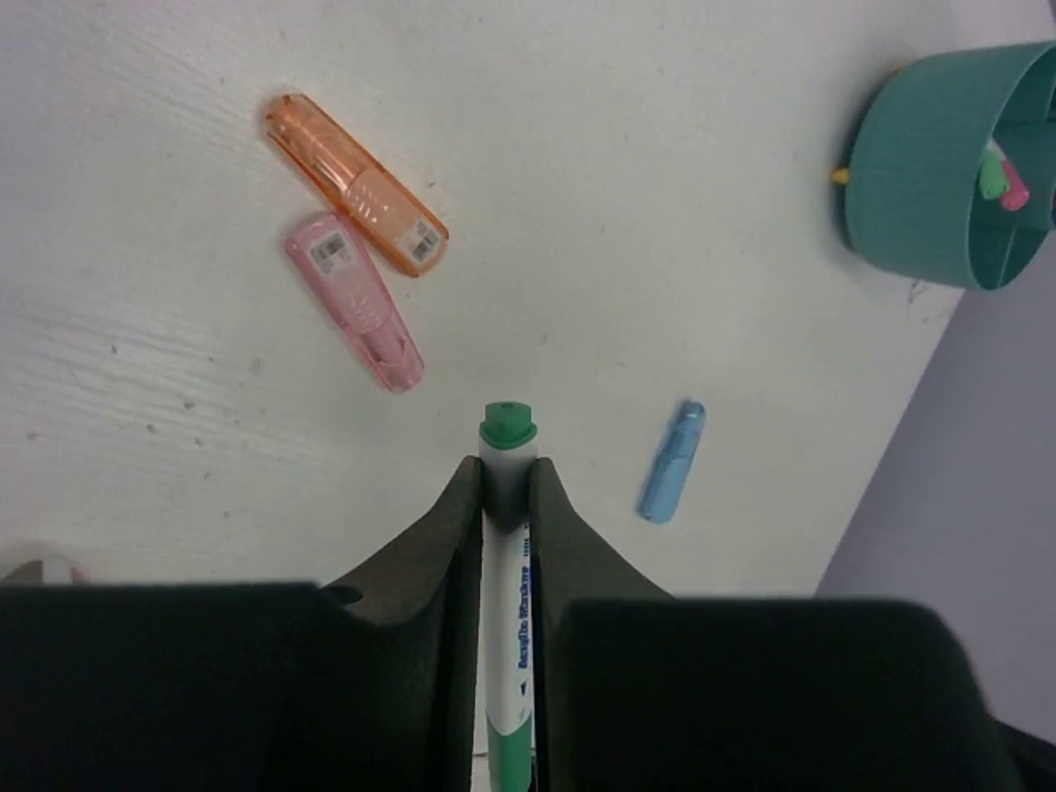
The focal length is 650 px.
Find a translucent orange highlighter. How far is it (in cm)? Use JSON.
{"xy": [398, 223], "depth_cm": 26.1}
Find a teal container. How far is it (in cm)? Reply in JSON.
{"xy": [921, 223], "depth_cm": 39.4}
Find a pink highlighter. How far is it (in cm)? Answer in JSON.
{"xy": [324, 246], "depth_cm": 24.7}
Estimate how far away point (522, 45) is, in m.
0.28
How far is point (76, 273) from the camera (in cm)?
21.5
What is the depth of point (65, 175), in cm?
20.5
